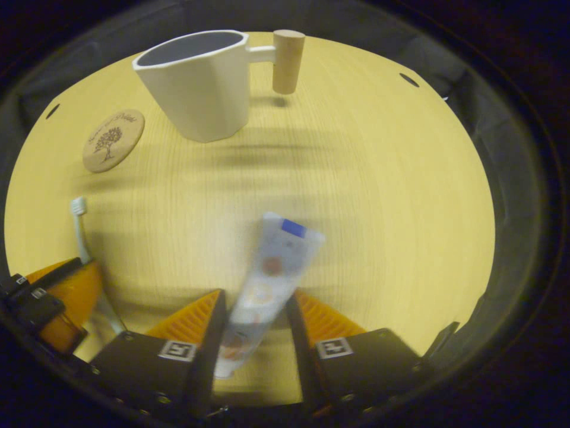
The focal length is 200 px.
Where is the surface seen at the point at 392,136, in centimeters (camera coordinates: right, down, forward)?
(13.9, -11.1, 20.2)

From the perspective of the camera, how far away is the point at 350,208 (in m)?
0.174

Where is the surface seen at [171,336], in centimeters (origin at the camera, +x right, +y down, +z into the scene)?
(-5.5, 7.0, 6.8)

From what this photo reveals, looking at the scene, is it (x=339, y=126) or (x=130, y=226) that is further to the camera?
(x=339, y=126)

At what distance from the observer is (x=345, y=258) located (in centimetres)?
16.7

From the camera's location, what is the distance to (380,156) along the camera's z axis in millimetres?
192

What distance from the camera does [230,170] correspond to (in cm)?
16.2

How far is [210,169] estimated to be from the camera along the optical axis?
6.29 inches

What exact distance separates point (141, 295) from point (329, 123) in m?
0.269

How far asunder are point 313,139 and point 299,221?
92 mm

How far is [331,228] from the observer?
0.168 m

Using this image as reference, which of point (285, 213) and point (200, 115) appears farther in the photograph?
point (285, 213)

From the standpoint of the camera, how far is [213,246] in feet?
0.492

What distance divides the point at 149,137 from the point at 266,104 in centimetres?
12.9

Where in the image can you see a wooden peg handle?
(288, 60)

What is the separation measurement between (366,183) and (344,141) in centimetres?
5.3

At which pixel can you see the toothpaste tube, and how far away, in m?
(268,279), 0.128 m

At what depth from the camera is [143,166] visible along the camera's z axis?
14.9 cm
